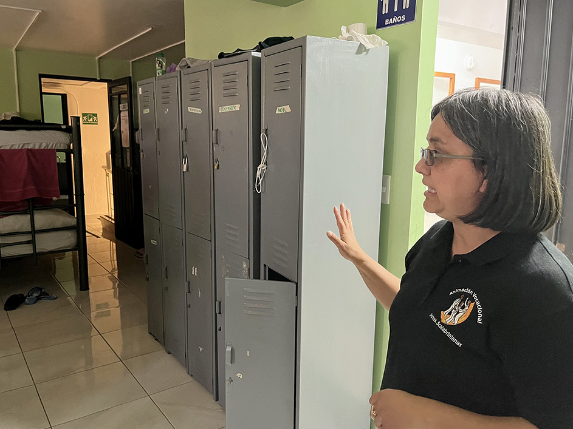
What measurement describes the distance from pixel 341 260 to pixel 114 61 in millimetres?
6499

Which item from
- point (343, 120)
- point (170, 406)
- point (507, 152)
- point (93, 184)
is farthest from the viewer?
point (93, 184)

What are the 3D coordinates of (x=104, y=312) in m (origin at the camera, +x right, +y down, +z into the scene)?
(-1.68, 0.91, 4.11)

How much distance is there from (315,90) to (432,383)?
1.24m

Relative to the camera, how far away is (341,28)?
2.31 m

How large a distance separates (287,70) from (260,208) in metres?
0.69

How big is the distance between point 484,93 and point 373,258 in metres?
1.28

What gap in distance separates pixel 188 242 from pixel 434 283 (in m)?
2.11

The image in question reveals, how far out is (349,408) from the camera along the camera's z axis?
218 centimetres

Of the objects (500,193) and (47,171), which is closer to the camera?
(500,193)

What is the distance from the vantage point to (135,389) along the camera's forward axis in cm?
288

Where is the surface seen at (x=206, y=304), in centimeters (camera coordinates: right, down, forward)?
(-50, 57, 278)

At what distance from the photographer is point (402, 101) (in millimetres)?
2081

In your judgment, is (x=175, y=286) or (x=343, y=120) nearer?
(x=343, y=120)

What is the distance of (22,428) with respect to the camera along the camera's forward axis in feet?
8.18

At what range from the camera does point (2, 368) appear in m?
3.12

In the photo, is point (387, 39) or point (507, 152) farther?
point (387, 39)

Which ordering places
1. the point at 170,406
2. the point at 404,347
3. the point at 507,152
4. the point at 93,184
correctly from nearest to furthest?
the point at 507,152 < the point at 404,347 < the point at 170,406 < the point at 93,184

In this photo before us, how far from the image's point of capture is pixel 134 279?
16.5 ft

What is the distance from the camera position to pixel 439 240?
1120 mm

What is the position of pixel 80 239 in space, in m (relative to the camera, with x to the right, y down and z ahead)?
(-2.16, 0.26, 4.66)

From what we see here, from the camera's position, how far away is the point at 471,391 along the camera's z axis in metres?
0.93

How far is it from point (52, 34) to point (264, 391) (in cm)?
536
